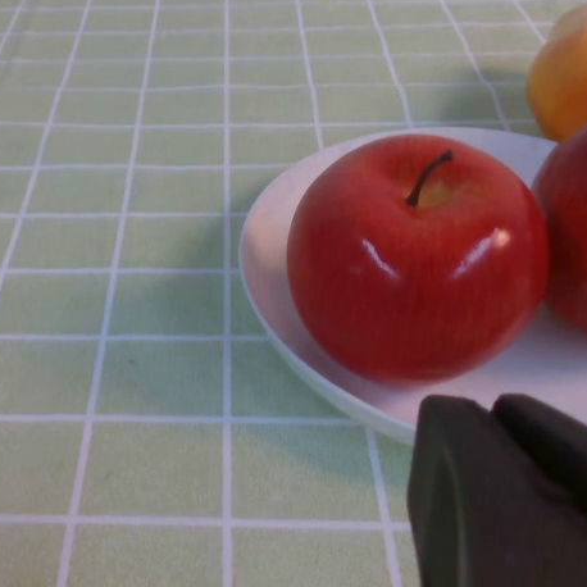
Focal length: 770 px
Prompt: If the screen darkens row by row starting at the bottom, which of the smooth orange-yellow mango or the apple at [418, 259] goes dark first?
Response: the apple

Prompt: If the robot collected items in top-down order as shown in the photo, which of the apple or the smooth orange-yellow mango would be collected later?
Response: the apple

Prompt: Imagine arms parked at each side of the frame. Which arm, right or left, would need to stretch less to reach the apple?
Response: right

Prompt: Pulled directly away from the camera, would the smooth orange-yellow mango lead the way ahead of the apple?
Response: yes

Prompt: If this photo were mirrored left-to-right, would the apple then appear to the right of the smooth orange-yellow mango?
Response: yes

